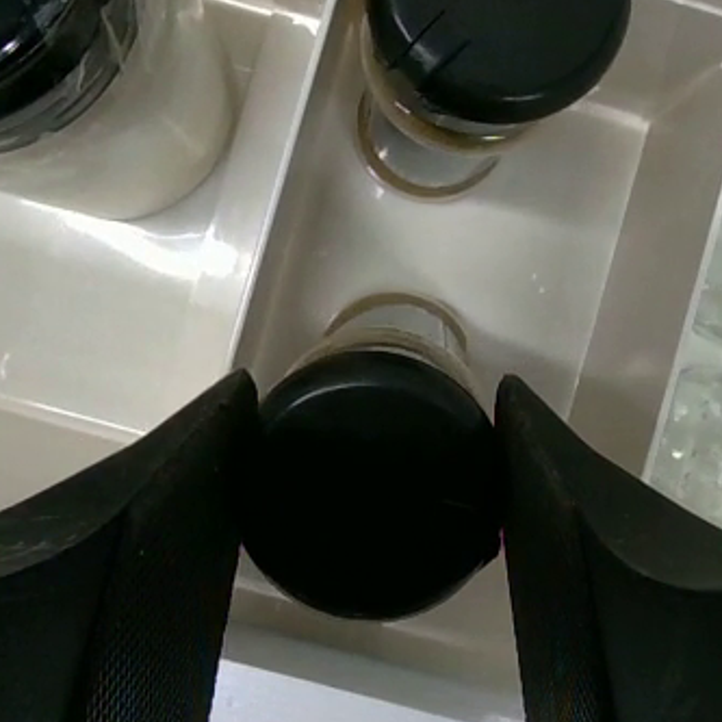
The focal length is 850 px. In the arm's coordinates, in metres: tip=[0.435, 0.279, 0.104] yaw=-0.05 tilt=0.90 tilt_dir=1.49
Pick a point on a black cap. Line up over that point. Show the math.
Black cap: pixel (371, 495)
Where the gripper would land: (374, 393)
Gap right in the image ≈ 0.000 m
Gap up in the image ≈ -0.012 m
Image right, in the arm's axes = (cos(yaw), sin(yaw)) = (cos(-0.05), sin(-0.05)) = (0.999, -0.050)
Image up, in the arm's axes = (-sin(yaw), cos(yaw)) = (0.050, 0.999)
Move = gap right · image right + gap up · image up = 0.000 · (0.999, -0.050) + (-0.012) · (0.050, 0.999) = (-0.001, -0.012) m
Goal = tip + move = (0.435, 0.279) + (-0.001, -0.012) = (0.434, 0.267) m
Distance to move = √((-0.001)² + (-0.012)²) = 0.012 m
Lined up to begin with (within 0.02 m)? 0.012 < 0.02, so yes
